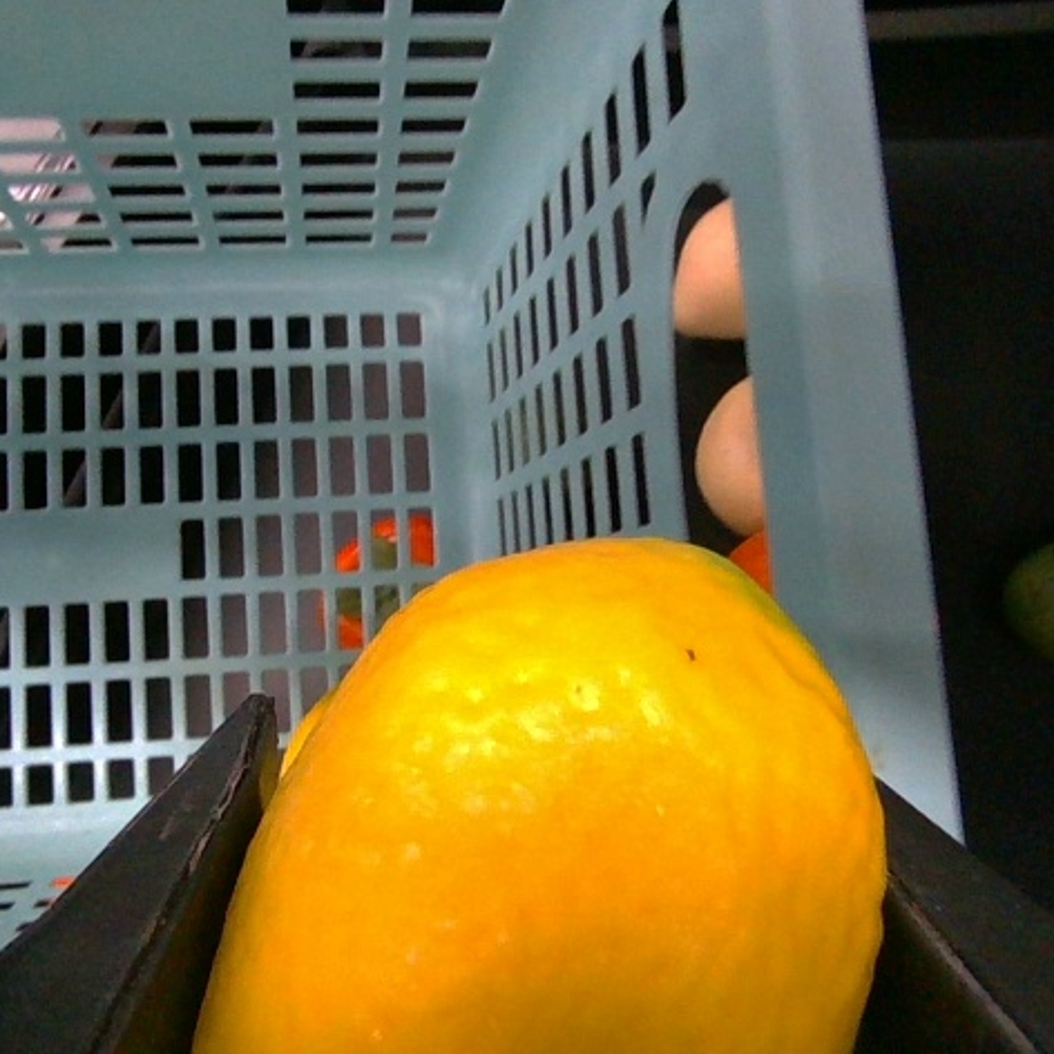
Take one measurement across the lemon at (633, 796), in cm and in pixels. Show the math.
Real size ≈ 4.9 cm
Edge pixels: (273, 796), (878, 796)
Size in pixels = 878 − 273 = 605 px
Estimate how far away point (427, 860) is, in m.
0.06
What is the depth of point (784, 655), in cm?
7.1
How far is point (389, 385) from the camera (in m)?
0.35
